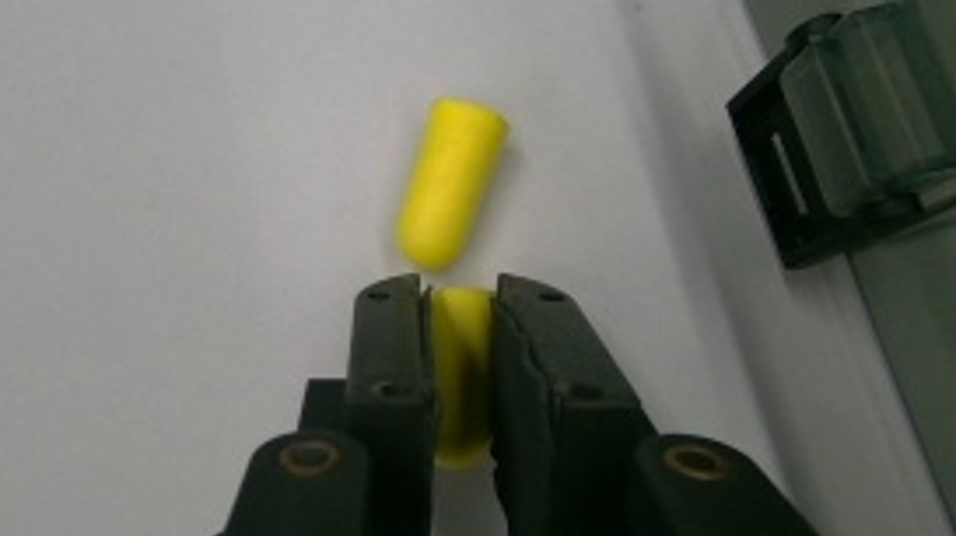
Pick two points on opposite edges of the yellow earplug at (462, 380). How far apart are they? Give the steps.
Physical span ≈ 2.1 cm
Edges: (462, 289), (462, 467)
Apparent span = 467 - 289 = 178 px
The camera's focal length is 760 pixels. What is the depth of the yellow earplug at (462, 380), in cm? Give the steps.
Depth = focal length × physical span / apparent span = 760 × 2.1 / 178 = 9.0 cm
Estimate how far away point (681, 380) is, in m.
0.112
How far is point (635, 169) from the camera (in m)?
0.120
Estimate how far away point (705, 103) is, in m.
0.121
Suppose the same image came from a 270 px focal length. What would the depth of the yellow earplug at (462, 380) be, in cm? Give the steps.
Depth = focal length × physical span / apparent span = 270 × 2.1 / 178 = 3.2 cm
